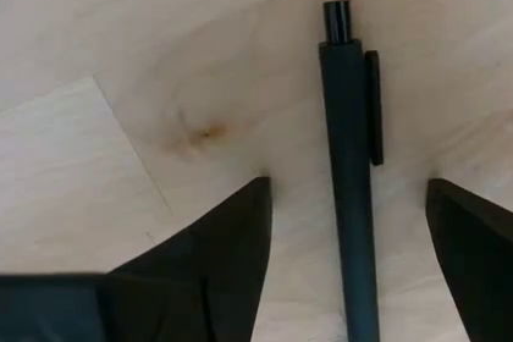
Which gripper-frame move puts the fingers right at the black pen located at 347,148? Roughly is fine. Reply in plain English. -> 1 millimeter to the left, 16 millimeters up and 6 millimeters back.
